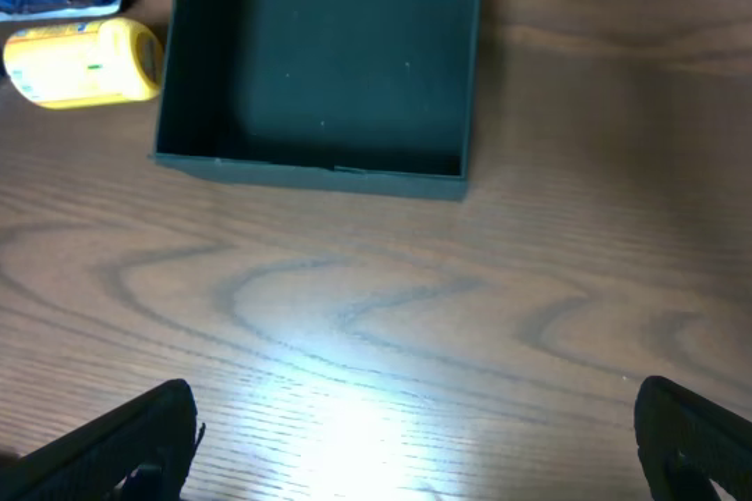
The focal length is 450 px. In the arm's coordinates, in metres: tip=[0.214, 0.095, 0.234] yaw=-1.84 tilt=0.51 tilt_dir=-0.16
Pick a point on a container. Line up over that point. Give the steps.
Container: at (318, 95)
Spot straight below the gripper: (431, 321)
Gap right in the image ~ -0.088 m
Gap up in the image ~ 0.176 m
Image right, in the arm's axes = (cos(yaw), sin(yaw)) = (cos(-1.84), sin(-1.84)) = (-0.266, -0.964)
Image up, in the arm's axes = (-sin(yaw), cos(yaw)) = (0.964, -0.266)
Move = gap right * image right + gap up * image up = -0.088 * (-0.266, -0.964) + 0.176 * (0.964, -0.266) = (0.193, 0.038) m
Target = tip + move = (0.214, 0.095) + (0.193, 0.038) = (0.407, 0.133) m
Length of the move = sqrt(0.193**2 + 0.038**2) = 0.197 m
Already lined up (within 0.02 m)? 0.197 >= 0.02, so no
